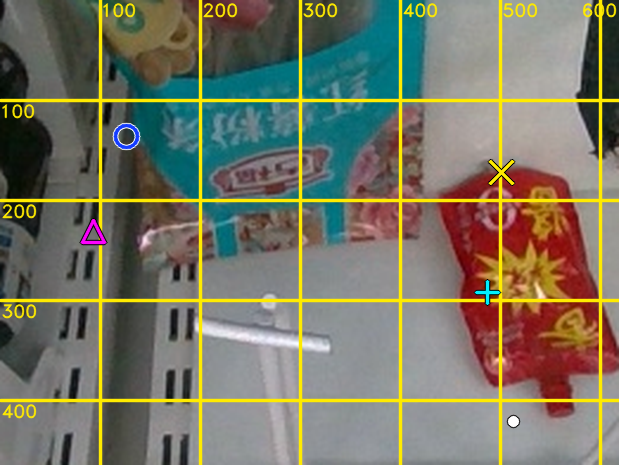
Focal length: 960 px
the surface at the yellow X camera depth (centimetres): 67.3
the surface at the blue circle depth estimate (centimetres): 77.2
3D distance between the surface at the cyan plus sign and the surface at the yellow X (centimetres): 8.9
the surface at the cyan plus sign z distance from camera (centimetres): 64.3
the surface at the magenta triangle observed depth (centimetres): 71.8
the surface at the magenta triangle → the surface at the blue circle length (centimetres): 9.4
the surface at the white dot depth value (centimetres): 60.2
